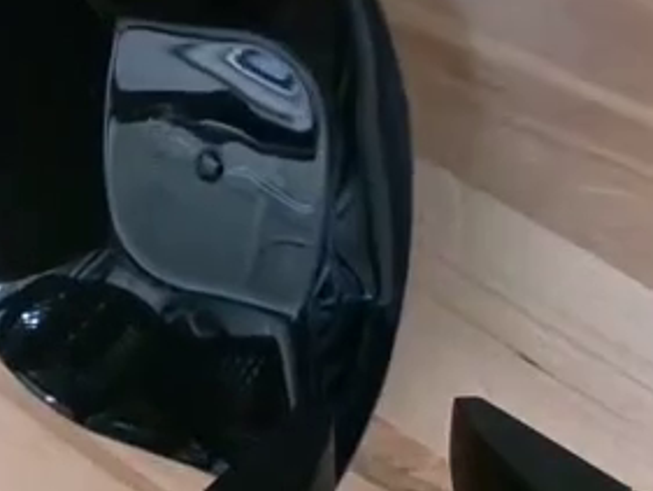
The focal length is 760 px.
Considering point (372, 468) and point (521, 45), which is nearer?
point (521, 45)

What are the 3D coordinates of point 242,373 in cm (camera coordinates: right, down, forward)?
(-1.4, 2.1, 12.5)

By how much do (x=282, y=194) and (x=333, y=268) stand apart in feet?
0.048

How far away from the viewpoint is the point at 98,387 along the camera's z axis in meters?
0.129

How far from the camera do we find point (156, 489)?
15.8 centimetres

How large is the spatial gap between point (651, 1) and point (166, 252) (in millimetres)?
85

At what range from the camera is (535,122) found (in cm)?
11.3

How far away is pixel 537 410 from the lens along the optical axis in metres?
0.122

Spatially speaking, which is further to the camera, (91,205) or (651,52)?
(91,205)

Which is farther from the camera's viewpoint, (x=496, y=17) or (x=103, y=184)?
(x=103, y=184)

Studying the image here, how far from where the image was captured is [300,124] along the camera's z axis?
0.117 m

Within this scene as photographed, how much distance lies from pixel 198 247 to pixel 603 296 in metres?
0.066

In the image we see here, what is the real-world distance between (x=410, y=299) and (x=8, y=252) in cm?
7.0

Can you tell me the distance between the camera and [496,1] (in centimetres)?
11.1

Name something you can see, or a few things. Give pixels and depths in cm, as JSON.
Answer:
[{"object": "glossy rounded plate", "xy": [154, 180], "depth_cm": 13.1}]

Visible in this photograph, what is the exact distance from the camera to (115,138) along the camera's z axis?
132 mm

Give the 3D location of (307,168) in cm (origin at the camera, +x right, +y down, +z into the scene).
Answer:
(-0.3, -1.2, 11.8)

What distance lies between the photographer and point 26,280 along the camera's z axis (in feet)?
0.432
